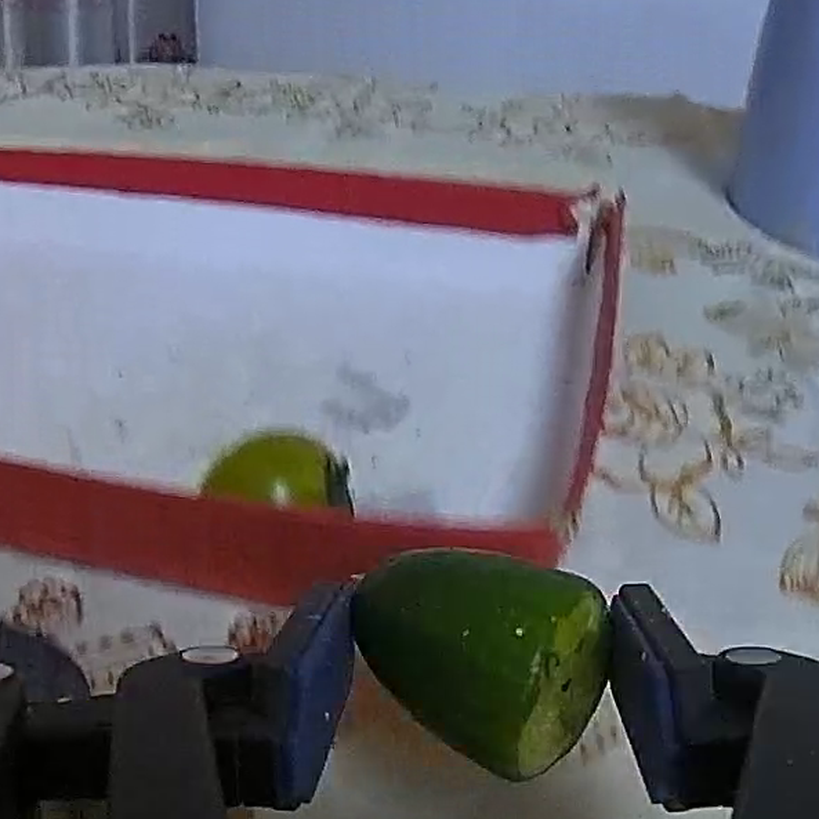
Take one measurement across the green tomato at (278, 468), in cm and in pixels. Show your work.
True size: about 3.0 cm
Endpoints: (215, 460), (346, 477)
Size in pixels = sqrt((346 - 215)^2 + (477 - 460)^2) = 132 px
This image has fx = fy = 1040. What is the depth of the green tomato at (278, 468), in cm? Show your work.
Distance from the camera = focal length * true size / size in pixels = 1040 * 3.0 / 132 = 23.6 cm
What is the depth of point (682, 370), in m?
0.335
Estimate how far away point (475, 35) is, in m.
1.144
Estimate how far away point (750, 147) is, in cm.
46.7
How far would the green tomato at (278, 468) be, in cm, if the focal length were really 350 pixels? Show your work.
Distance from the camera = focal length * true size / size in pixels = 350 * 3.0 / 132 = 8.0 cm
